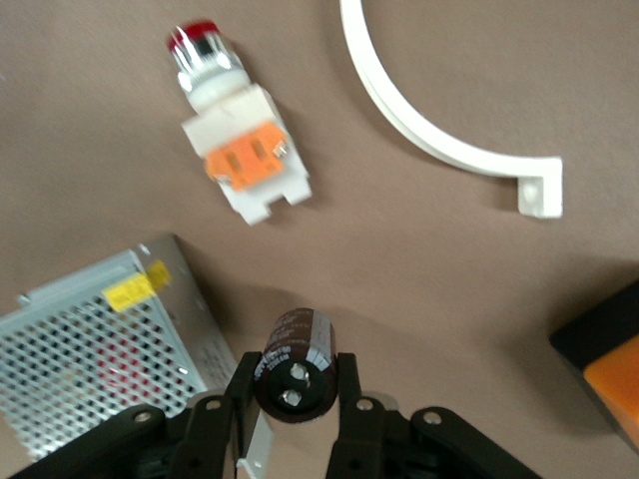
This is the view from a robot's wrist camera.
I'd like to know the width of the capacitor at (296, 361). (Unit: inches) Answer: Roughly 1.1 inches.
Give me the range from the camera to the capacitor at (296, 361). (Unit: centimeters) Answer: Around 13.5 centimeters.
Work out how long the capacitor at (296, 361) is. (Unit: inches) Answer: Around 1.8 inches long.
